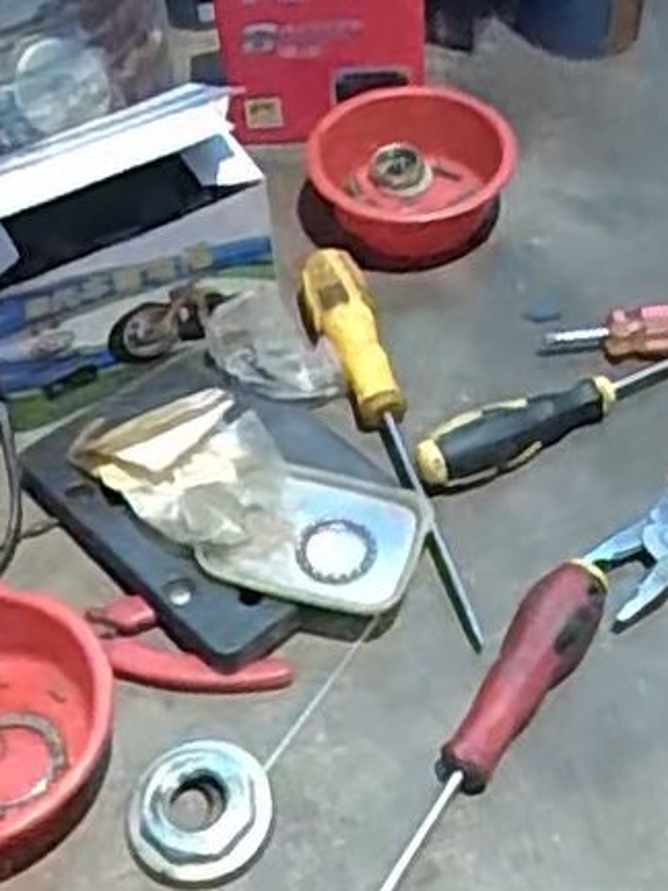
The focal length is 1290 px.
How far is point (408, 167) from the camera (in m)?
0.72
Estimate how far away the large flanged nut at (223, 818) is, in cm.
53.9
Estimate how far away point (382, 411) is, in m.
0.64
